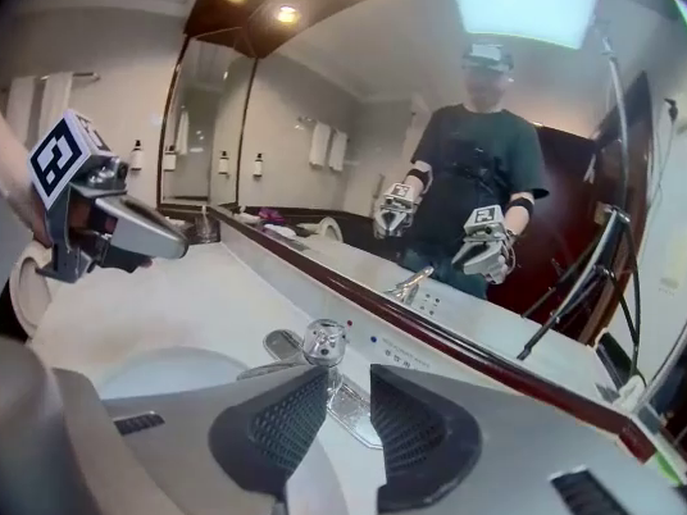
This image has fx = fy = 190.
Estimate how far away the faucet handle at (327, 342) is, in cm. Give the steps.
True span: about 5.1 cm
Opposite edges: (304, 338), (345, 346)
Span in pixels = sqrt((345 - 304)^2 + (346 - 338)^2) = 42 px
Distance = focal length * true span / span in pixels = 190 * 5.1 / 42 = 23.1 cm
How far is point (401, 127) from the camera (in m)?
1.570
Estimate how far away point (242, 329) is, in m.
0.339
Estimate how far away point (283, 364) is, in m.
0.204
